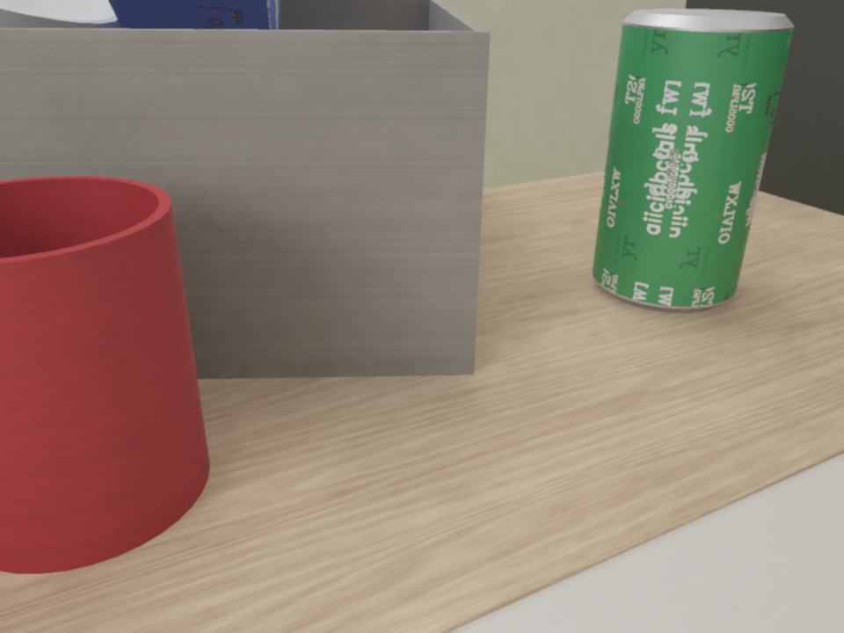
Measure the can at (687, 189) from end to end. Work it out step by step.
Actual span ~ 12.2 cm
Edge pixels: (672, 312), (710, 10)
Span in the image = sqrt((710 - 672)**2 + (312 - 10)**2) = 304 px
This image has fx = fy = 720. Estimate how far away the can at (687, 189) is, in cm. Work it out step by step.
Depth = focal length * actual span / span in the image = 720 * 12.2 / 304 = 28.9 cm
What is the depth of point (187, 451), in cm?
19.6
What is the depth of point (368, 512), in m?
0.201
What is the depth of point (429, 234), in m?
0.244
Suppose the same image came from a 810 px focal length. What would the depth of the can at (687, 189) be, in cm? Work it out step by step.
Depth = focal length * actual span / span in the image = 810 * 12.2 / 304 = 32.5 cm
